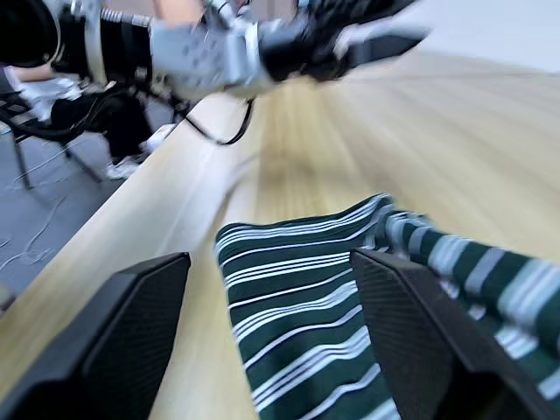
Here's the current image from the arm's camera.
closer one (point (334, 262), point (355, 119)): point (334, 262)
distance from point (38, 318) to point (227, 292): 14 cm
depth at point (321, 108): 54 cm
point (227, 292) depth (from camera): 20 cm
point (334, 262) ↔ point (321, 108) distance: 43 cm
